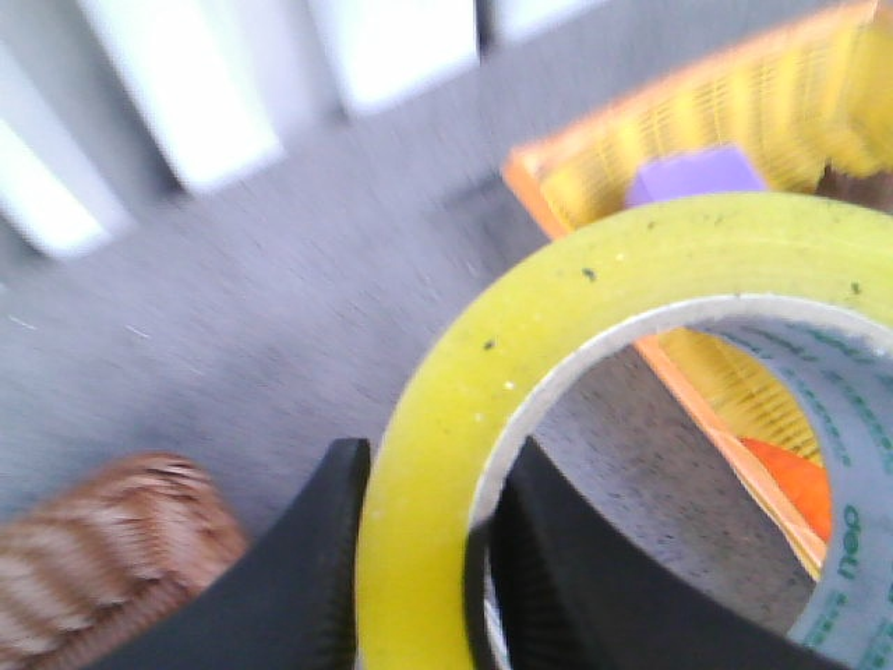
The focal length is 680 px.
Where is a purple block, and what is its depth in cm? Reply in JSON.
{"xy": [720, 168], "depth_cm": 39.0}
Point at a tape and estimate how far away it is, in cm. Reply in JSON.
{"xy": [743, 265], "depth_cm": 9.2}
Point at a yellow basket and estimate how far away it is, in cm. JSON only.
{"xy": [801, 94], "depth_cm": 44.1}
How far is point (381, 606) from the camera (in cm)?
9.0
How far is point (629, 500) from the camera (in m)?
0.361
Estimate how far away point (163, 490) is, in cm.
31.7
